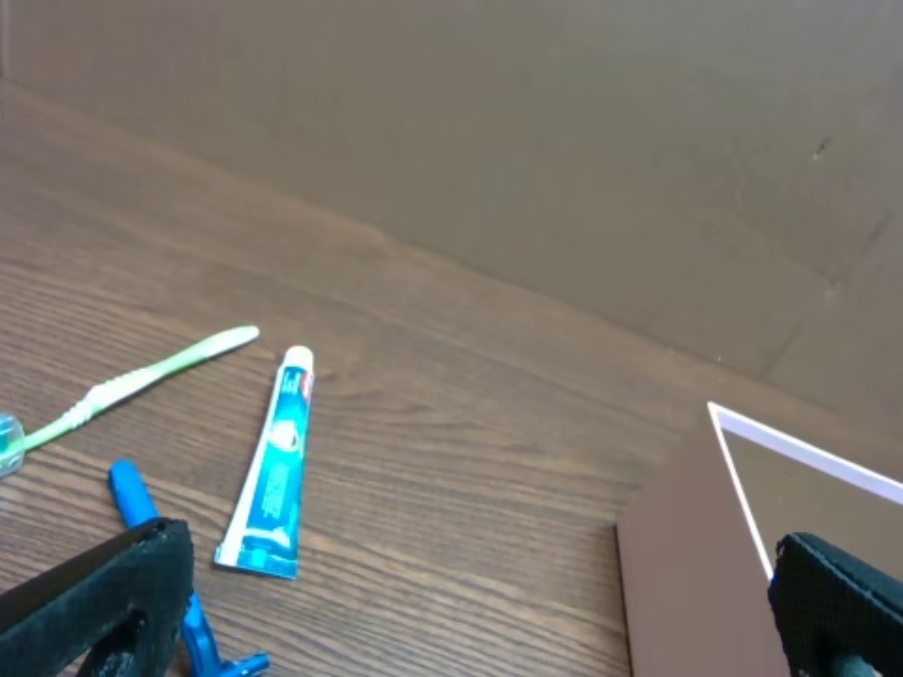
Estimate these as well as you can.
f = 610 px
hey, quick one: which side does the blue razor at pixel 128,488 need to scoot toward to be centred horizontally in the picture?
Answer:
right
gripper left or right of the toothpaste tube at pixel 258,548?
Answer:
right
